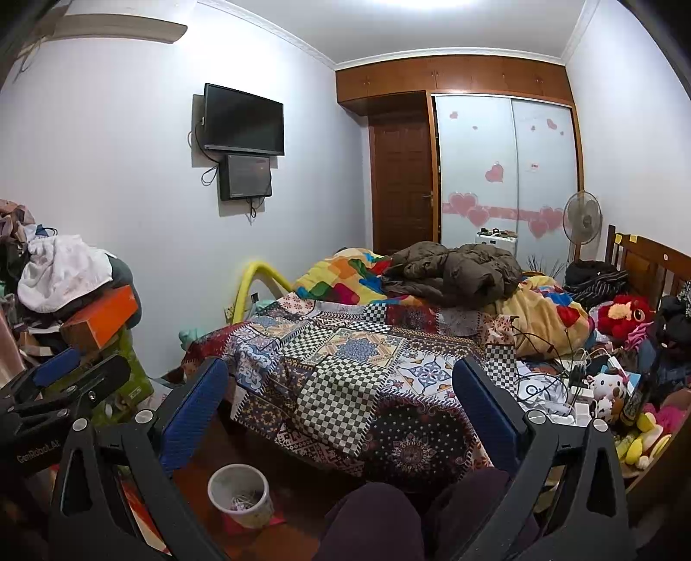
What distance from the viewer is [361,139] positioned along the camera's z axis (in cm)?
308.1

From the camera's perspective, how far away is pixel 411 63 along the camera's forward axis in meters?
1.960

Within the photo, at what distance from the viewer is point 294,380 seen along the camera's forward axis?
26.84 inches

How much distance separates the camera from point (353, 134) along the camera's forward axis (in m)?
2.896

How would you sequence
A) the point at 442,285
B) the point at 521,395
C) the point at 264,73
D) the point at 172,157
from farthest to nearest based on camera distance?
the point at 264,73 > the point at 172,157 > the point at 442,285 > the point at 521,395

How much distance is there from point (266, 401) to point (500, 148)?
8.766 feet

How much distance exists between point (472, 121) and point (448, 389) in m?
2.497

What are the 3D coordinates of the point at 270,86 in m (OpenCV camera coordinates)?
(-0.521, -1.554, 1.611)

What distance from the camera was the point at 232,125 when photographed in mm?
1326

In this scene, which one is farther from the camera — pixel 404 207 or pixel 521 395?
pixel 404 207

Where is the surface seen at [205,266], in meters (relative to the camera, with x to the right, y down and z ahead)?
(-0.786, -0.116, 1.452)

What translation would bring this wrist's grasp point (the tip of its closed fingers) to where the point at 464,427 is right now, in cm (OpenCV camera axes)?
(28.1, 27.6, 34.9)

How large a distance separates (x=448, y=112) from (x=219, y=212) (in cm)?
225.4

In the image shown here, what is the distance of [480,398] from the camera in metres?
0.092

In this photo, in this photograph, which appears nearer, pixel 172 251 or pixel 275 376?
pixel 275 376

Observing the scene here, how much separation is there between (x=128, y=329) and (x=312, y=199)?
73.38 inches

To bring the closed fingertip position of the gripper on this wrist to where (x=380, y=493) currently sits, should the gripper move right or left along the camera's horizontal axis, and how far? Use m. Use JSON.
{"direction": "right", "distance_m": 0.069}

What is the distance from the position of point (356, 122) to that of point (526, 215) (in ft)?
7.546

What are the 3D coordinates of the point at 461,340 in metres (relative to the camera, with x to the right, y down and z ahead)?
(0.400, 0.177, 0.780)

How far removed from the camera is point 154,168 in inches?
41.07

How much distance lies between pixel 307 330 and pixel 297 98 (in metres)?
2.068

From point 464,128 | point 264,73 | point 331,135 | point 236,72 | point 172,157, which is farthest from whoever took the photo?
point 331,135

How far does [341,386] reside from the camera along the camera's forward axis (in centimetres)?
64.9

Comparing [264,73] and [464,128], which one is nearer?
[264,73]

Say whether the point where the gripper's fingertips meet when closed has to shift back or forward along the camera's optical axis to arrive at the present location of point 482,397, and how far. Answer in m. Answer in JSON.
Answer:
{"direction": "back", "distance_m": 0.038}

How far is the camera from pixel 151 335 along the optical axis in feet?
3.801

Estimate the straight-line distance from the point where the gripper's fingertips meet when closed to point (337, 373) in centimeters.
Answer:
58.5
